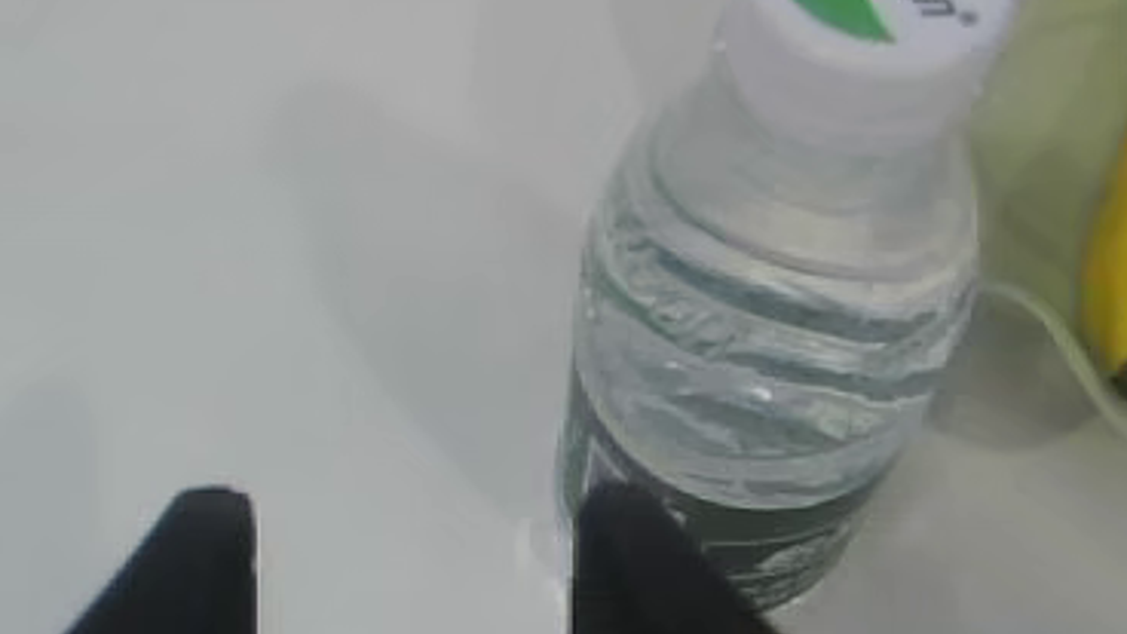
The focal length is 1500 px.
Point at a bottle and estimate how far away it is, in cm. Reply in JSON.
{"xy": [782, 240], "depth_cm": 20.3}
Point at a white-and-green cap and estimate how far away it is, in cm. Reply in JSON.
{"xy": [862, 41], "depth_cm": 17.0}
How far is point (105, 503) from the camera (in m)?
0.332
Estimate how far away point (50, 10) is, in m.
0.415
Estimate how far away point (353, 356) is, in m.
0.350
